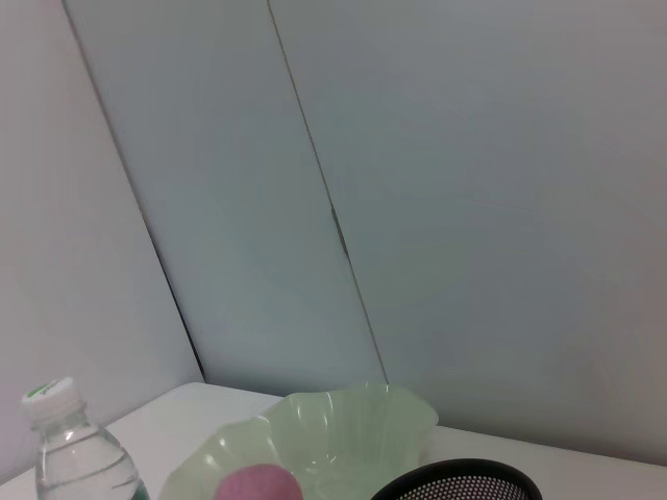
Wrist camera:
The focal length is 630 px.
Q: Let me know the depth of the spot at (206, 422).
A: 73.5 centimetres
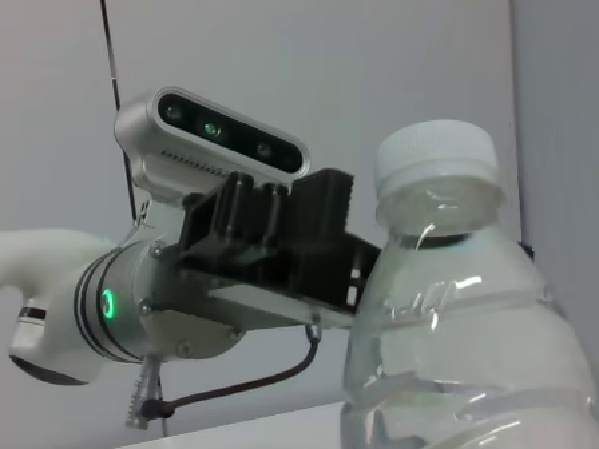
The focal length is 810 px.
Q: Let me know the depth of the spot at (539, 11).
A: 80.3 centimetres
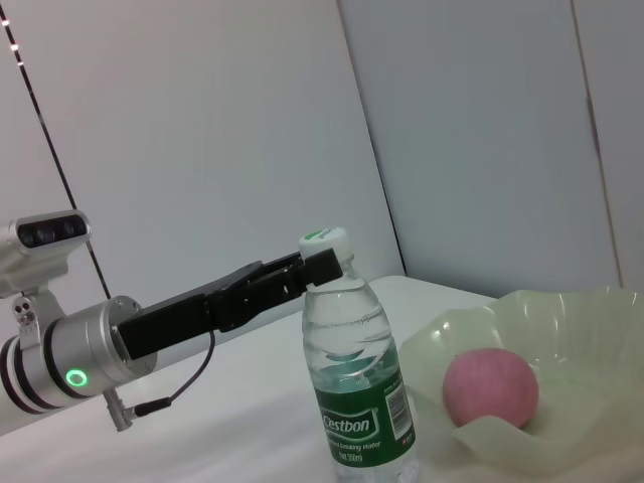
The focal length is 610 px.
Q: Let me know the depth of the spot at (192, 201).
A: 77.7 centimetres
